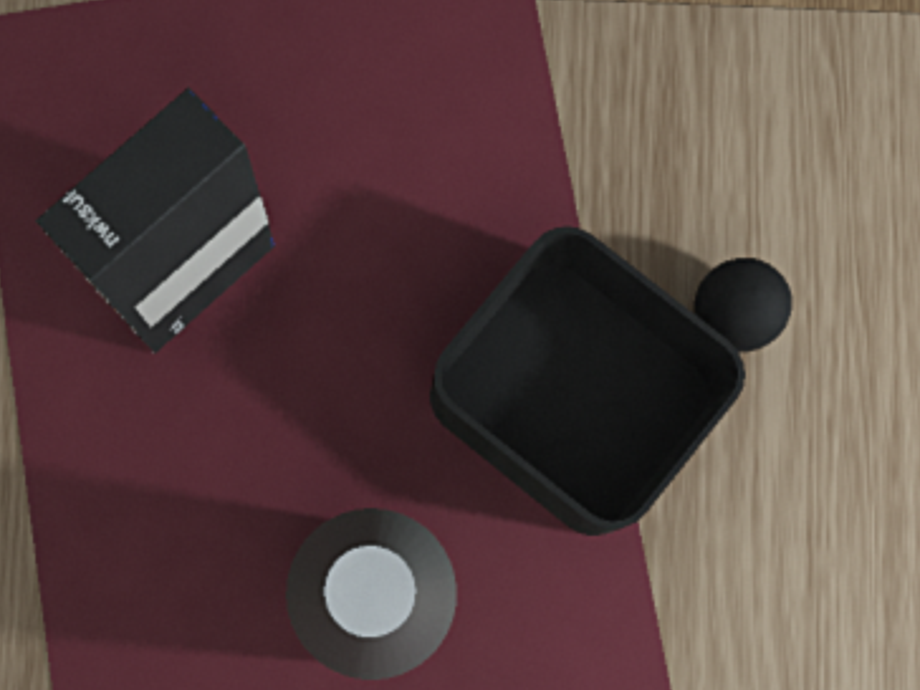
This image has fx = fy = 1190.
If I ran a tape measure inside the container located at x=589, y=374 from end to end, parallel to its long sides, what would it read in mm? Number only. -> 104
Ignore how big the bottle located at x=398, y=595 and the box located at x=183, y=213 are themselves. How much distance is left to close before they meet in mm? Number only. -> 120
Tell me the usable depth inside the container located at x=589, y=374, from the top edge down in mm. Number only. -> 46
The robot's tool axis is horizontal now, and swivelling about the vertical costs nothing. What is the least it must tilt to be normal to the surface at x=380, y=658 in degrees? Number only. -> 32
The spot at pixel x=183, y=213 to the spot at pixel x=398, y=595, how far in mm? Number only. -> 168
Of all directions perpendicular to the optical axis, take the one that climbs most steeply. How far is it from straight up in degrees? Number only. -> 77
